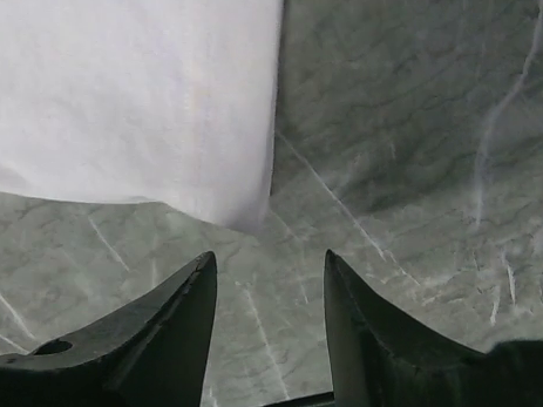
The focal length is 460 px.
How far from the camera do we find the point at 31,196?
0.167m

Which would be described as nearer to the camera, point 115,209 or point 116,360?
point 116,360

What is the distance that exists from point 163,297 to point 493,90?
0.333 feet

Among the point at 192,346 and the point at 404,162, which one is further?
the point at 404,162

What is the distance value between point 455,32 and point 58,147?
130mm

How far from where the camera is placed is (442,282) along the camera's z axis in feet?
0.572

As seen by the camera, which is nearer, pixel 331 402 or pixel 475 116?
pixel 475 116

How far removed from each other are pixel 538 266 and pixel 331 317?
87 mm

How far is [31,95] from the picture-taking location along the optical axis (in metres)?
0.148

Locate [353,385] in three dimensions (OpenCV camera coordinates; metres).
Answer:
(0.015, 0.034, 0.085)

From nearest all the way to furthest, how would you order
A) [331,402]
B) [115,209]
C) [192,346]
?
[192,346], [115,209], [331,402]

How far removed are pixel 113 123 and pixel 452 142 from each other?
0.348 ft

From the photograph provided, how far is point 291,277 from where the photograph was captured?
0.186 m

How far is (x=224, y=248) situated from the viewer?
180 millimetres

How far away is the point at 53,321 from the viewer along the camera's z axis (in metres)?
0.233

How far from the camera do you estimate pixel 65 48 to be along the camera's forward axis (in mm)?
136

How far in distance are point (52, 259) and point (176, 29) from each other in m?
0.124

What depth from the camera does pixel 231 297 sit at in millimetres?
199

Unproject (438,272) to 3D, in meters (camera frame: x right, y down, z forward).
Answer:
(0.063, 0.026, 0.171)

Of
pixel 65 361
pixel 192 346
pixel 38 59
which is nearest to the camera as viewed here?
pixel 65 361

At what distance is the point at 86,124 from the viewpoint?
152 mm

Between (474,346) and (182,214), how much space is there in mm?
137

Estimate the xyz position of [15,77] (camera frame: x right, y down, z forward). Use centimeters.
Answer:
(-7.9, -3.9, 14.5)
